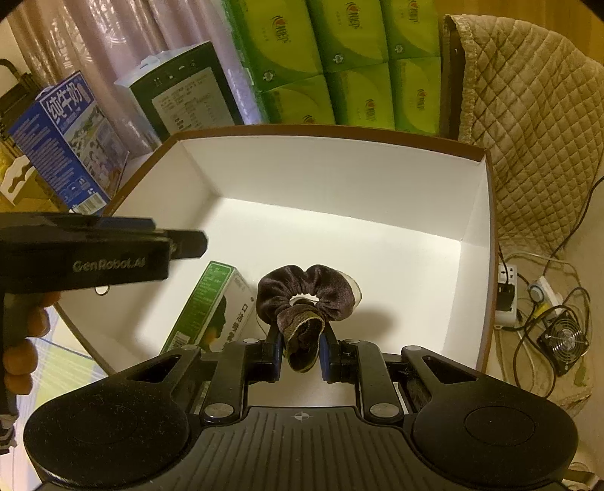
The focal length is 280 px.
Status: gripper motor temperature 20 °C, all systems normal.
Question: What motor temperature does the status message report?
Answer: The status message reports a gripper motor temperature of 20 °C.

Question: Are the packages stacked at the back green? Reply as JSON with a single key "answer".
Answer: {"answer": "yes"}

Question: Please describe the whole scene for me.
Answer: A black gripper reaches over a large white bin with a brown rim, with a soft dark hair tie between its jaws and a small green and white carton nearby. Behind the bin are stacked green packages, a couple of boxes and a pinkish curtain. To the right are a quilted seat cover and a tangle of cables, and someone's fingers show at the left edge.

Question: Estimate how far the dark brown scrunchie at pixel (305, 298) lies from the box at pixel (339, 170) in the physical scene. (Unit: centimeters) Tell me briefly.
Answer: ~17.6 centimeters

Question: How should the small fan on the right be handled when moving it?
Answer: Gently, minding the attached cables.

